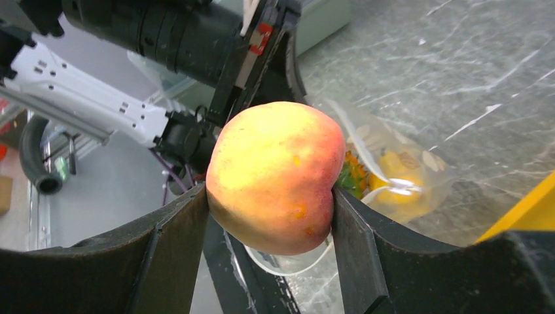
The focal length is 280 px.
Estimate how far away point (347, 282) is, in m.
0.112
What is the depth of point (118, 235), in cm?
8.2
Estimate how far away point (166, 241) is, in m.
0.090
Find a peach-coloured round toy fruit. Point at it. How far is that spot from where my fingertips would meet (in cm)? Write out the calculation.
Where the fingertips would meet: at (271, 191), depth ~ 14.9 cm
Peach-coloured round toy fruit: at (276, 163), depth ~ 12.1 cm
Forward = object depth - fingertip depth = 12.1 - 14.9 = -2.8 cm
Right of the fingertips ~ 0.3 cm
Down from the fingertips ~ -1.6 cm
Straight-line distance = sqrt(forward**2 + right**2 + down**2) = sqrt((-2.8)**2 + 0.3**2 + (-1.6)**2) = 3.2 cm
